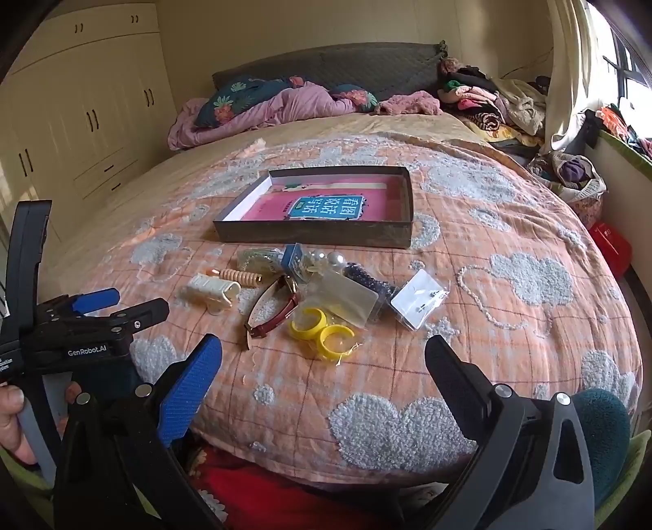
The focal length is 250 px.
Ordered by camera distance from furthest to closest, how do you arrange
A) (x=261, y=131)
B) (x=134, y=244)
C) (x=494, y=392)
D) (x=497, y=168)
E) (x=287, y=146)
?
(x=261, y=131)
(x=287, y=146)
(x=497, y=168)
(x=134, y=244)
(x=494, y=392)

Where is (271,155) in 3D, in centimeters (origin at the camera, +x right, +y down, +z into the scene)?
(-17.3, -36.7, 75.2)

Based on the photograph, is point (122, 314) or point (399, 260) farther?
point (399, 260)

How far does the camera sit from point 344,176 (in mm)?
498

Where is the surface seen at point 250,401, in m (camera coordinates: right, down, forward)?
(-0.073, 0.132, 0.215)

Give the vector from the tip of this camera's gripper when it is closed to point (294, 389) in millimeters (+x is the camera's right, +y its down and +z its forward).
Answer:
(-29, 77, 84)

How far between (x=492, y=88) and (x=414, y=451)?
2.047 m

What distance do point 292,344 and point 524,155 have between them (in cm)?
183.6

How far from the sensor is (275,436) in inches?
7.82

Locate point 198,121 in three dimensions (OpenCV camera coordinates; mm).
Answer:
(-848, -988, 1320)

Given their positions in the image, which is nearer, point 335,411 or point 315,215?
point 335,411

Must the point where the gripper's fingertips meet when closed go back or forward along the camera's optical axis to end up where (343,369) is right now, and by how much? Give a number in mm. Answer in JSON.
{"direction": "forward", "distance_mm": 87}

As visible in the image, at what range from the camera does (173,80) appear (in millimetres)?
1896

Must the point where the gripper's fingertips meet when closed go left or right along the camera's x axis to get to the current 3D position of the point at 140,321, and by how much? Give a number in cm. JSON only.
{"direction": "left", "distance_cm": 12.7}

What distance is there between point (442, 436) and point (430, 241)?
0.801 ft

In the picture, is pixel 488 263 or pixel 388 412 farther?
pixel 488 263

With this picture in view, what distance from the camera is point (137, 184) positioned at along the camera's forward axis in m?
1.041

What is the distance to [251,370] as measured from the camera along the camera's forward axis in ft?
0.755

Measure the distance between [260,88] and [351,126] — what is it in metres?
0.851

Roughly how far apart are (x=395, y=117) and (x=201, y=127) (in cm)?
125.9

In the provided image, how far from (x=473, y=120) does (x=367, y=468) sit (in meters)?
1.791

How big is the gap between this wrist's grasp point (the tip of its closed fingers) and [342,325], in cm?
12.3

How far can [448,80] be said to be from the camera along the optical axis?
130.7 centimetres

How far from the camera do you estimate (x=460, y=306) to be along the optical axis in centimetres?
23.7

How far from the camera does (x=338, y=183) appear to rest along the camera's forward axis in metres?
0.502

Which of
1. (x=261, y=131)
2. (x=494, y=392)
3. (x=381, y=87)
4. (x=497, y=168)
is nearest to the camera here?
(x=494, y=392)

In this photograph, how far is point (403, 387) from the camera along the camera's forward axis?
0.645 feet
